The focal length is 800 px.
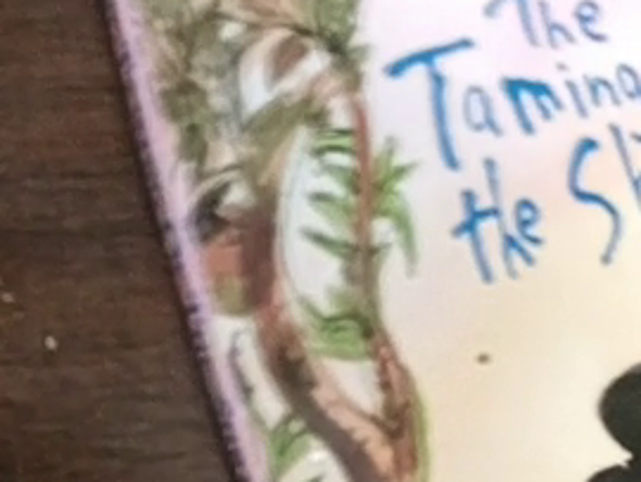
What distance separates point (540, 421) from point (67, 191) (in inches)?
2.67

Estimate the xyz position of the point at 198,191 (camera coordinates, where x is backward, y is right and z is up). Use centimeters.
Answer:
(-9.3, -1.4, 0.6)

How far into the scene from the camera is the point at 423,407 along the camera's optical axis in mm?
99

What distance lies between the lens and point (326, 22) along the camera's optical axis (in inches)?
4.05

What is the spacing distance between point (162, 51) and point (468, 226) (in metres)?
0.04

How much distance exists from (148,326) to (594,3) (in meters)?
0.08

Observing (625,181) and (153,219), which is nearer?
(153,219)

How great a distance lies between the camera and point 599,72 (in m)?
0.12

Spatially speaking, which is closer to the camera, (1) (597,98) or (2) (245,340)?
(2) (245,340)

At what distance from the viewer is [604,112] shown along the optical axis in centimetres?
11.5

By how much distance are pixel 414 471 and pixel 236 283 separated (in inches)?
1.28

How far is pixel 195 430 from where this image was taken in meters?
0.09

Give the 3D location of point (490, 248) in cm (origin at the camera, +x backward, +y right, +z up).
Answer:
(-10.6, 2.3, -0.1)

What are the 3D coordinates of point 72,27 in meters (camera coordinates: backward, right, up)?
(-0.091, -0.030, 0.026)

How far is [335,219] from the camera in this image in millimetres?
99

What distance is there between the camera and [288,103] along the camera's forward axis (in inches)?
3.90

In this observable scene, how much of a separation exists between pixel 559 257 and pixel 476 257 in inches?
0.53

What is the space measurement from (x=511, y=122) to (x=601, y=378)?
3.9 centimetres

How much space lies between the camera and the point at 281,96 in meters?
0.10

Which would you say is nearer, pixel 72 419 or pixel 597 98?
pixel 72 419

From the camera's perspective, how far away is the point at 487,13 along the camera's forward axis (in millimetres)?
112
